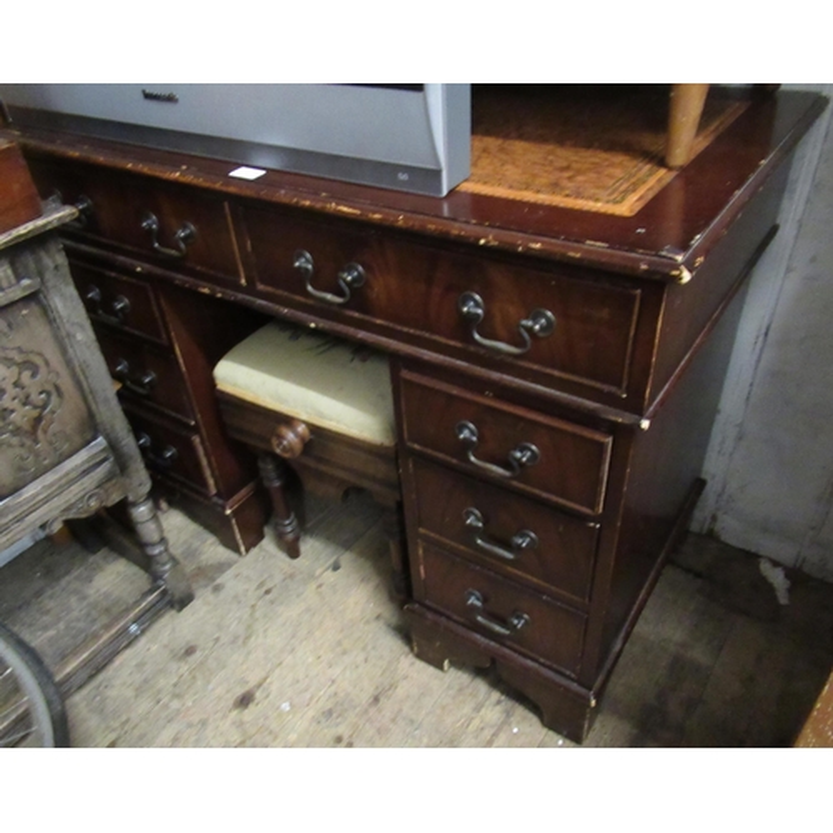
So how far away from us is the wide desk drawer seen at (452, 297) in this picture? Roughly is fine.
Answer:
Around 169 cm.
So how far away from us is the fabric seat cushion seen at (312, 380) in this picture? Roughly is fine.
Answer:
Around 214 cm.
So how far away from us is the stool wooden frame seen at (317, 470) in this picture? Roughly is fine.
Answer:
Around 227 cm.
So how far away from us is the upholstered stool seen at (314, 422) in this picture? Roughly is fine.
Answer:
Around 214 cm.
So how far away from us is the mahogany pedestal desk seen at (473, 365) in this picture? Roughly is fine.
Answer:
Around 172 cm.
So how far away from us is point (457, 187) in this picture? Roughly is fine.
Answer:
Around 170 cm.
